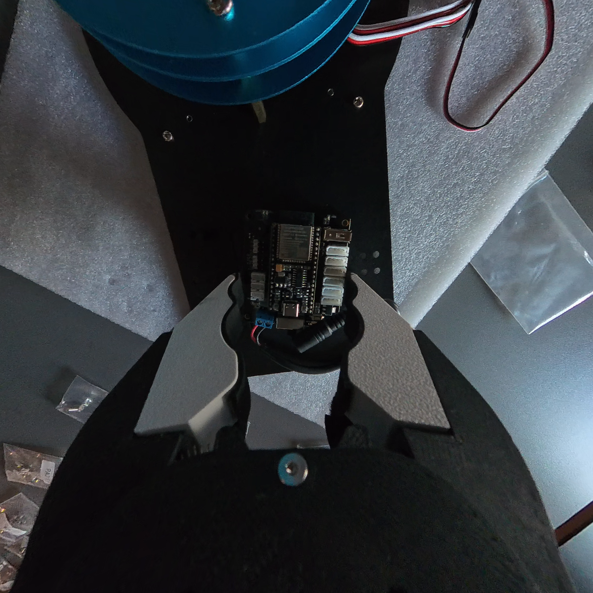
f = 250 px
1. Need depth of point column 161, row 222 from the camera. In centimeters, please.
About 15cm.
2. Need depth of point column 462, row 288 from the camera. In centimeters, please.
About 16cm.
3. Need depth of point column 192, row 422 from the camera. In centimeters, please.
About 6cm.
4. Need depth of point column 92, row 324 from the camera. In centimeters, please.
About 18cm.
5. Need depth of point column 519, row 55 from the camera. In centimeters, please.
About 13cm.
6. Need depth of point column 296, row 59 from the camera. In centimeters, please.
About 9cm.
